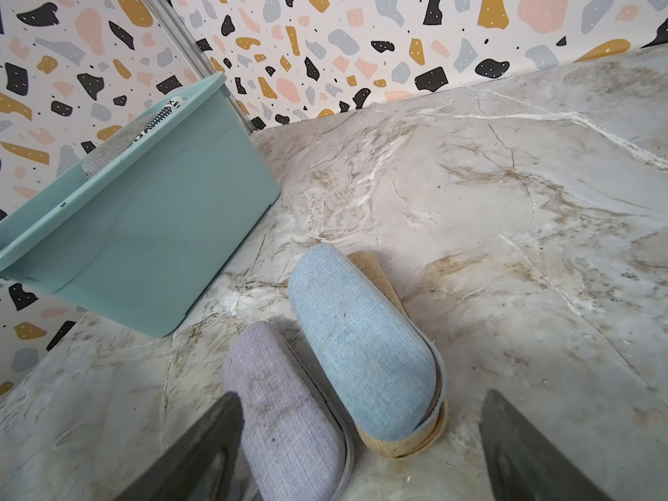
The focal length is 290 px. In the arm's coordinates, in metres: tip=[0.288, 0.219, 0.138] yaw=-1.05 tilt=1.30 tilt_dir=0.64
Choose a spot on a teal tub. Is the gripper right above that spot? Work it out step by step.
Teal tub: at (123, 240)
Spot straight below the gripper: (444, 480)
Error right in the picture ≈ -0.277 m
Error up in the picture ≈ 0.188 m
Picture right, in the arm's axes = (cos(yaw), sin(yaw)) = (cos(-1.05), sin(-1.05)) = (0.498, -0.867)
Picture up, in the arm's axes = (-sin(yaw), cos(yaw)) = (0.867, 0.498)
Move = error right * picture right + error up * picture up = -0.277 * (0.498, -0.867) + 0.188 * (0.867, 0.498) = (0.025, 0.334) m
New position = tip + move = (0.288, 0.219) + (0.025, 0.334) = (0.313, 0.553) m
Distance to move = sqrt(0.025^2 + 0.334^2) = 0.335 m
Lined up (within 0.02 m)? 0.335 >= 0.02, so no
